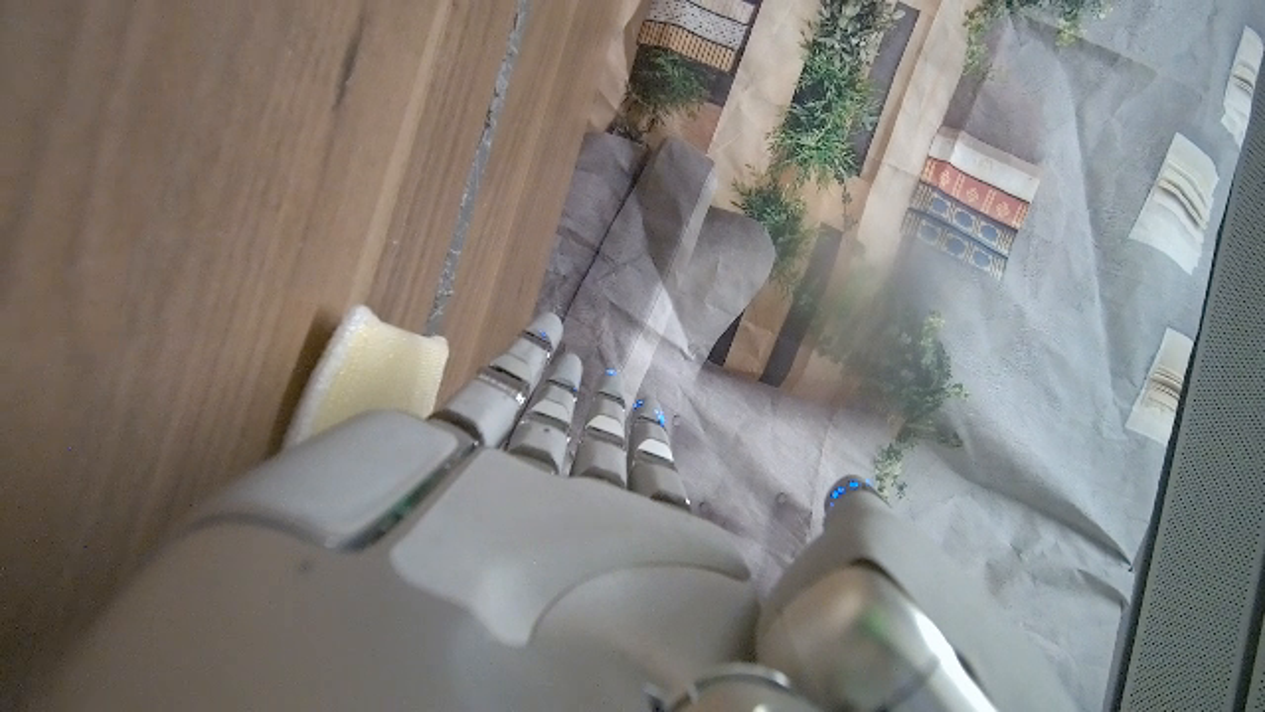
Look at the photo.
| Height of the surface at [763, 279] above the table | 25.0 centimetres. |
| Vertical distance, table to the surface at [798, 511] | 37.0 centimetres. |
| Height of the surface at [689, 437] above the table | 21.6 centimetres. |
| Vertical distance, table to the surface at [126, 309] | 0.0 centimetres. |
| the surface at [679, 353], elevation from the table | 18.1 centimetres. |
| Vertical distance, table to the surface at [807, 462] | 37.1 centimetres. |
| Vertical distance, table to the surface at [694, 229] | 15.6 centimetres. |
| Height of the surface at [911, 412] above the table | 47.2 centimetres. |
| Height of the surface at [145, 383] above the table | 0.0 centimetres. |
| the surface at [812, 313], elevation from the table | 31.8 centimetres. |
